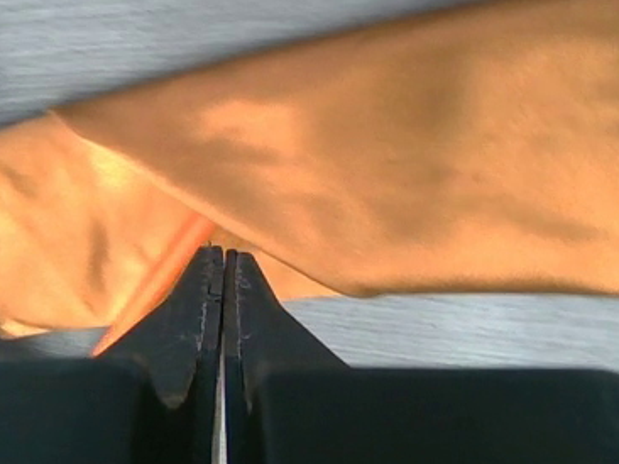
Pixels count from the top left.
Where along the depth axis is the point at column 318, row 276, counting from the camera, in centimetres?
20.9
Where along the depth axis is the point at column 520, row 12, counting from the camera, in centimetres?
16.3
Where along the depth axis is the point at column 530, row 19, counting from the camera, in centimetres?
16.1
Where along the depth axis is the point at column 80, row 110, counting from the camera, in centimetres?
21.9
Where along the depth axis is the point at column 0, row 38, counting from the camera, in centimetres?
23.0
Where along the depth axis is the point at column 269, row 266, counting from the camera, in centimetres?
21.5
